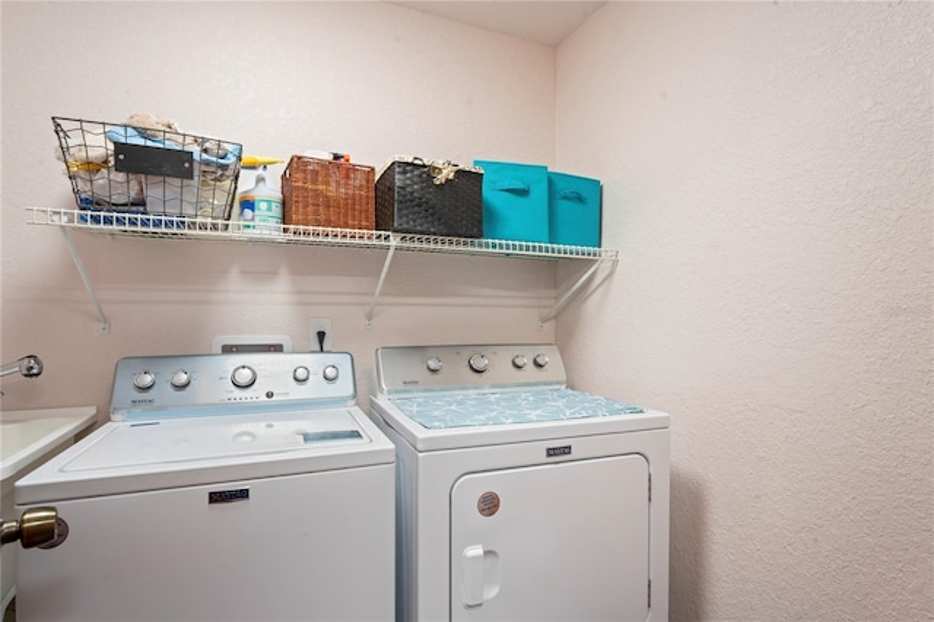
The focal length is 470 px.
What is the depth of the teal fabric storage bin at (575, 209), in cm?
185.0
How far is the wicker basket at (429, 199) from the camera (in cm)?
152.8
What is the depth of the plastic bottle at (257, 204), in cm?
147.2
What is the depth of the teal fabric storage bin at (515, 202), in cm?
174.6
